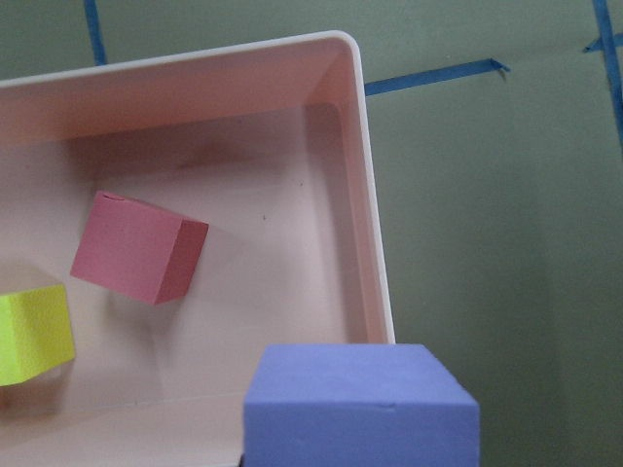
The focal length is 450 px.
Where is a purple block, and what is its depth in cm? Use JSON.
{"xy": [327, 404], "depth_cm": 9.6}
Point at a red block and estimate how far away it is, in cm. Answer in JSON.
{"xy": [139, 250], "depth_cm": 30.0}
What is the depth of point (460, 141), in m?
0.352
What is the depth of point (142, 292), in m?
0.299
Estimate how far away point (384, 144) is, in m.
0.355
